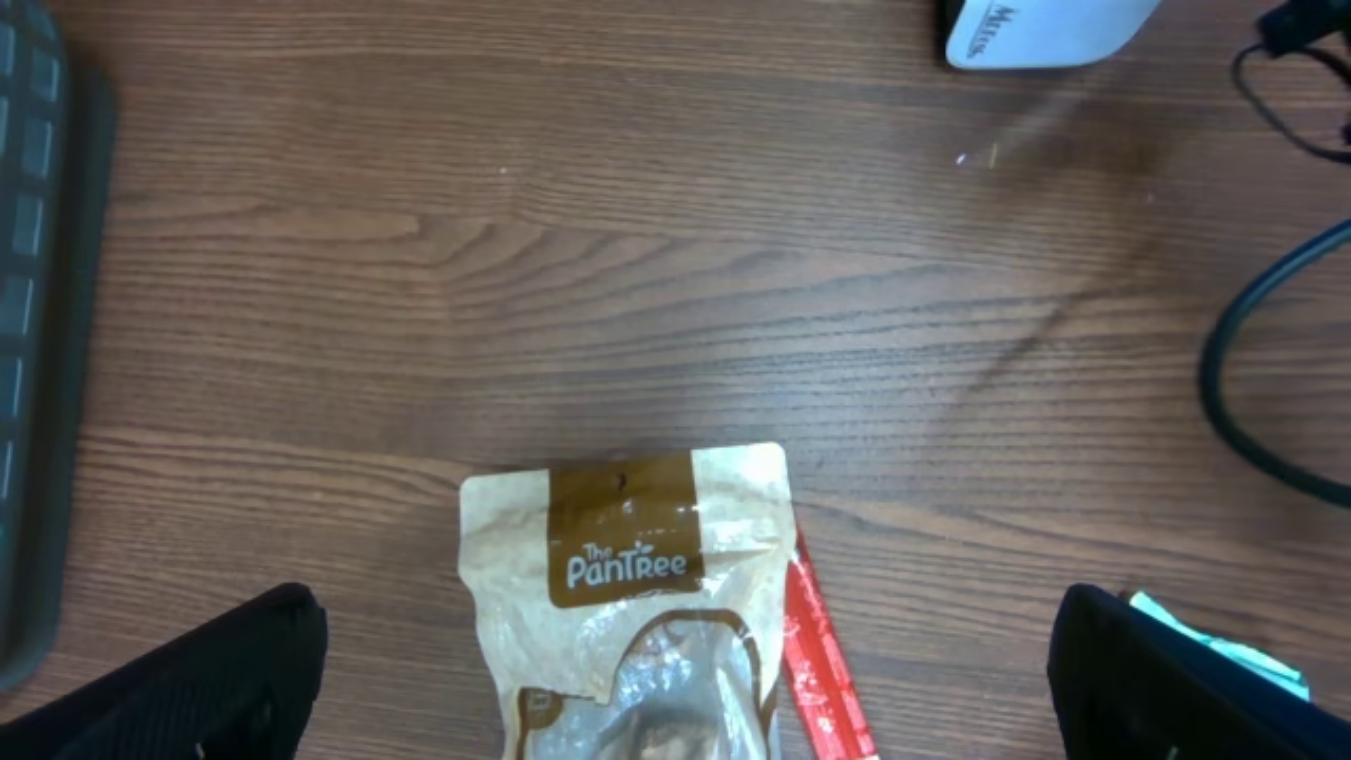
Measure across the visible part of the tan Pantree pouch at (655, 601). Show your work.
Real size ≈ 14.2 cm
Opposite edges: (476, 601), (782, 601)
Size in the image = 782 - 476 = 306 px
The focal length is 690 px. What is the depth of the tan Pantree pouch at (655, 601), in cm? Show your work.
Depth = focal length * real size / size in the image = 690 * 14.2 / 306 = 32.0 cm
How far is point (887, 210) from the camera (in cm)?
34.6
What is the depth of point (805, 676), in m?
0.32
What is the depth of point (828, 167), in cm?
34.9
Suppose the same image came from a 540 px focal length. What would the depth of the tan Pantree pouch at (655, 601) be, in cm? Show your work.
Depth = focal length * real size / size in the image = 540 * 14.2 / 306 = 25.1 cm
